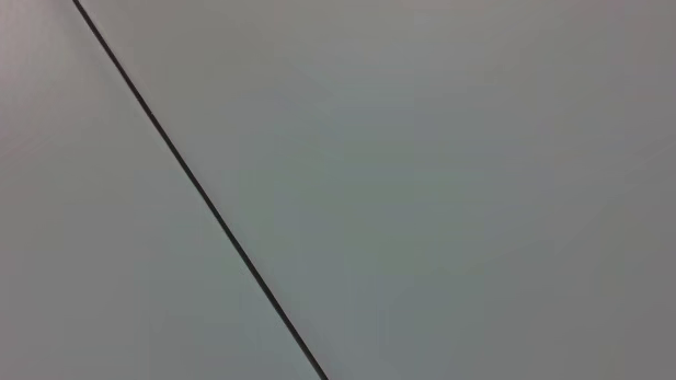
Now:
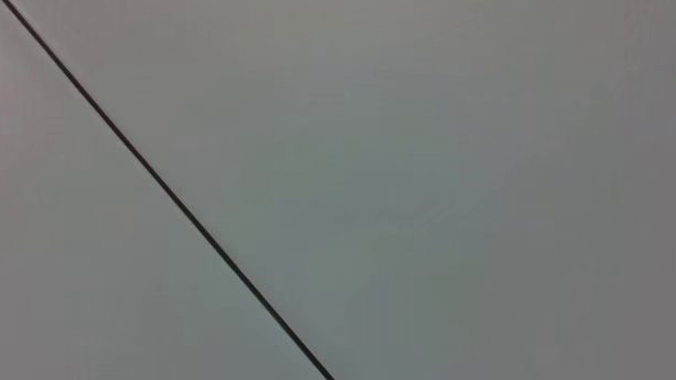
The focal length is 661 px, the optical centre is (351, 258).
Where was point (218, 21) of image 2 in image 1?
[291, 58]
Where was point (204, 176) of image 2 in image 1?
[259, 214]
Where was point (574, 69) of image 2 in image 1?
[653, 146]
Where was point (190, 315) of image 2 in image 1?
[229, 355]
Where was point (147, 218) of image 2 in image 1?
[199, 250]
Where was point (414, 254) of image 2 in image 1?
[464, 321]
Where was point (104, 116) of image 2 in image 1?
[169, 142]
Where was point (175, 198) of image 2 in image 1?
[229, 233]
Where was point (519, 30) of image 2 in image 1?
[599, 99]
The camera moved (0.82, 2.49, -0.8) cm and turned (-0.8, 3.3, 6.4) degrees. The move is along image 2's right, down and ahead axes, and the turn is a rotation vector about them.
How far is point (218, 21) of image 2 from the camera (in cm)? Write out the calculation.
Match in image 1: (291, 58)
Lens distortion: small
With the camera's turn undone = (291, 58) rotated by (0.8, -3.3, -6.4) degrees = (229, 56)
Parallax in y = 56 - 21 = 35 px
Pixels from centre = 56 - 258 = -202 px
Depth = (focal length · move down - pixels from centre · move ahead) / parallax = (661 · 2.49 - (-202) · (-0.8)) / 35 = (1645.89 - 161.6) / 35 = 1484.29 / 35 = 42.4 cm
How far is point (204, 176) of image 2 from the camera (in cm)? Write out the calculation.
Match in image 1: (259, 214)
Lens distortion: small
With the camera's turn undone = (259, 214) rotated by (0.8, -3.3, -6.4) degrees = (215, 217)
Parallax in y = 217 - 176 = 41 px
Pixels from centre = 217 - 258 = -41 px
Depth = (focal length · move down - pixels from centre · move ahead) / parallax = (661 · 2.49 - (-41) · (-0.8)) / 41 = (1645.89 - 32.8) / 41 = 1613.09 / 41 = 39.3 cm
